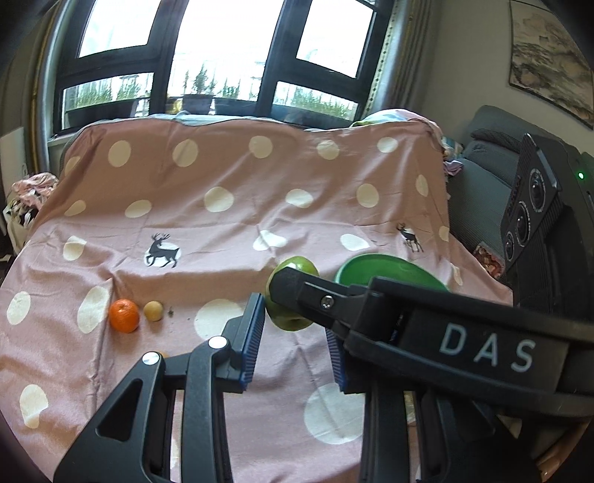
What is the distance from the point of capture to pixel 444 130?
3.378 ft

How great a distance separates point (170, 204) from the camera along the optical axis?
452mm

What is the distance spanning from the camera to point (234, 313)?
0.290m

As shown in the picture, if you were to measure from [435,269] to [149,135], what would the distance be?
80.9 cm

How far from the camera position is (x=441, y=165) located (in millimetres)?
616

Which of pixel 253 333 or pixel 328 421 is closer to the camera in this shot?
pixel 253 333

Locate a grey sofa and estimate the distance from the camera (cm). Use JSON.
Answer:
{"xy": [479, 178], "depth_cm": 65.5}

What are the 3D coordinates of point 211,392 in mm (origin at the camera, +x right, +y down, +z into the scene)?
(-25, 43, 52)

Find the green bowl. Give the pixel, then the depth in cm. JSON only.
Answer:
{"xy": [371, 268], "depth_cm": 34.2}

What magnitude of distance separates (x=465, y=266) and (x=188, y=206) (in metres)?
0.776

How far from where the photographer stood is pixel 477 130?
71.2 cm

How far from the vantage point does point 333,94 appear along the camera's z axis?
1.179 metres

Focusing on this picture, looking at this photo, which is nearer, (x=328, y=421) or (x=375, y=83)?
(x=328, y=421)

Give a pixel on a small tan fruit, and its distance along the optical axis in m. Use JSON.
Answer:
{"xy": [153, 310], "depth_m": 0.238}

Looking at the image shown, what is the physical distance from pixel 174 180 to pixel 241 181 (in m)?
0.170

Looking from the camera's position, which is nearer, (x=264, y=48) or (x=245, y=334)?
(x=245, y=334)

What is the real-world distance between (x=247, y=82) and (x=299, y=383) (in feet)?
4.397

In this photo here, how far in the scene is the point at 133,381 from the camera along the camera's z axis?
5.0 cm

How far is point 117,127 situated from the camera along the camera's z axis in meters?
0.396

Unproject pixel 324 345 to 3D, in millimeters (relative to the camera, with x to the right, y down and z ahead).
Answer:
(30, 116, 241)
